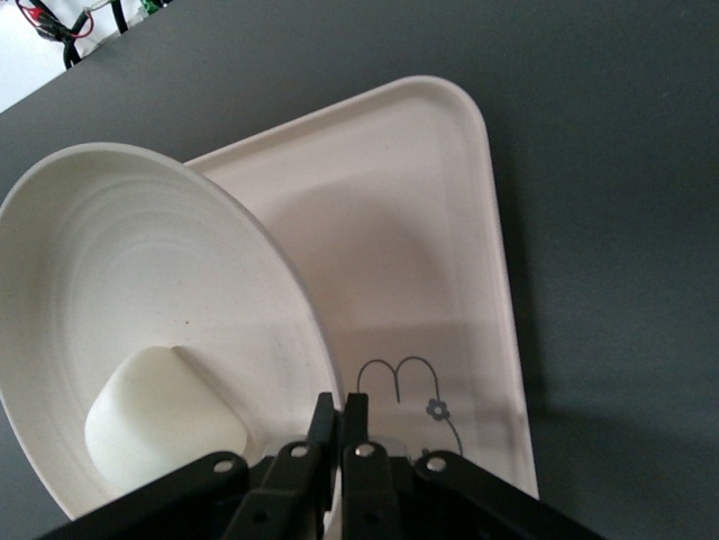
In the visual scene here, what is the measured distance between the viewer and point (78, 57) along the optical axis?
1.144ft

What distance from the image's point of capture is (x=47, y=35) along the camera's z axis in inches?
13.73

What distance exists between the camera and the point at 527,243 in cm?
17.9

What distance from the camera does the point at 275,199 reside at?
0.24 metres

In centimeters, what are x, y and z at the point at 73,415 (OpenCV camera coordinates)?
(-14.1, 7.0, 21.1)

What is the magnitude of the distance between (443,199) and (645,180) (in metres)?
0.08

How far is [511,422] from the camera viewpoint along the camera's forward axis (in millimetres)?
176

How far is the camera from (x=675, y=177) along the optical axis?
155 millimetres

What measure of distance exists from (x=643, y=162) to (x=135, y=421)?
233 mm

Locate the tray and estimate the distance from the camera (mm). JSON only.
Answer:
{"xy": [427, 191], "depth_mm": 197}

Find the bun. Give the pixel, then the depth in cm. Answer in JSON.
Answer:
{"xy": [163, 422], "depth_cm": 19.2}

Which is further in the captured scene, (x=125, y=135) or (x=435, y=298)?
(x=125, y=135)

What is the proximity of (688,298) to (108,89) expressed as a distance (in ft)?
1.24

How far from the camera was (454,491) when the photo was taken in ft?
0.33

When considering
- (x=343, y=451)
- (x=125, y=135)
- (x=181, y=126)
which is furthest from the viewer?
(x=125, y=135)

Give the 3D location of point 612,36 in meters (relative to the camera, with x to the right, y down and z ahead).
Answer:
(0.096, -0.090, 0.165)

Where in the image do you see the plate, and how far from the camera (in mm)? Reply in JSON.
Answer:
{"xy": [136, 249], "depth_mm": 182}

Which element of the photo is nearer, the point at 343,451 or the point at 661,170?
the point at 343,451

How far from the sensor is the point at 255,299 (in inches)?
7.00

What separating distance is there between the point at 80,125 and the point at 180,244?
243mm
